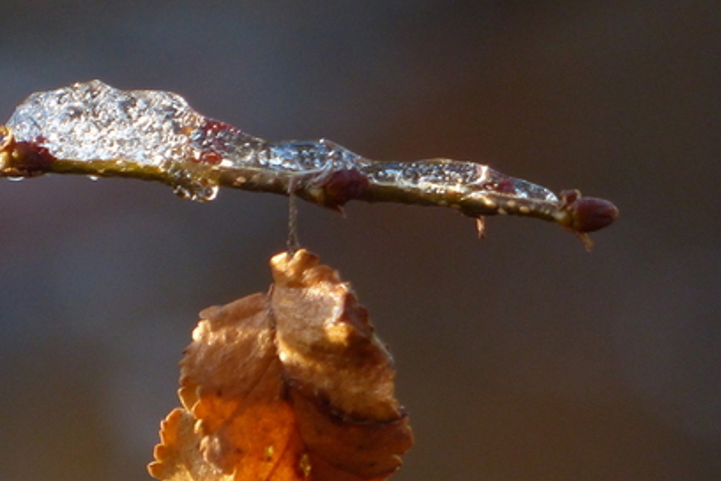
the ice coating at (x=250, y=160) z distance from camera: 10.5 centimeters
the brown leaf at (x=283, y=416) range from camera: 9.3 centimeters
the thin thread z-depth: 9.6 centimeters
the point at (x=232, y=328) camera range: 9.4 centimeters
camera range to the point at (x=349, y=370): 9.0 centimeters
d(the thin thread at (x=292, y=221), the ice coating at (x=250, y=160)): 1.2 centimeters
